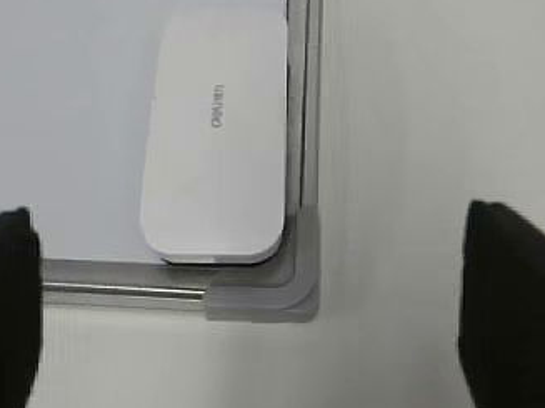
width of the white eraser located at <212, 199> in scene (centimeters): 6.2
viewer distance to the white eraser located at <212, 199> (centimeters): 34.6
